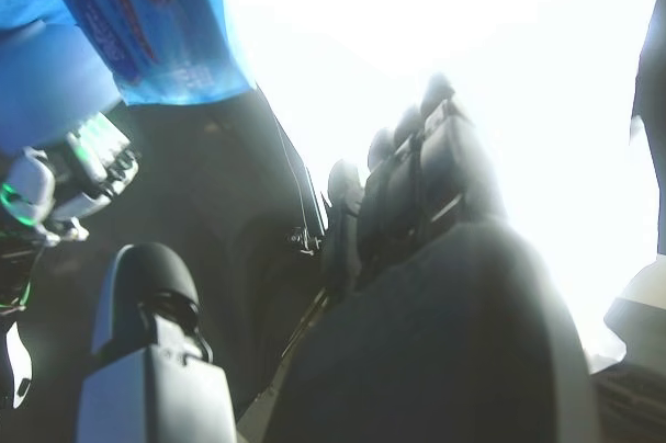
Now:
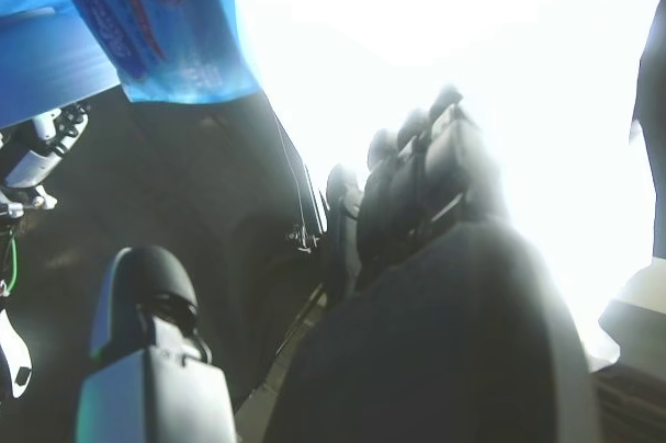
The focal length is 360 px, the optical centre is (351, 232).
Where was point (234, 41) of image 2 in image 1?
[223, 40]
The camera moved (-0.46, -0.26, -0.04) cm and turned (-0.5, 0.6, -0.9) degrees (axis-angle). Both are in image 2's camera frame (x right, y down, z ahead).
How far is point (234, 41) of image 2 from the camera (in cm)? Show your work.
Same point in image 1: (223, 40)
Lens distortion: small
Without the rotation = (223, 40) rotated by (0.5, -0.6, 0.9) degrees = (221, 33)
Disparity in x = 221 - 234 = -13 px
Pixels from centre = 221 - 351 = -130 px
Depth = (focal length * move right - pixels from centre * move ahead) / disparity = (360 * (-0.46) - (-130) * (-0.04)) / (-13) = (-165.6 - 5.2) / (-13) = -170.8 / (-13) = 13.1 cm
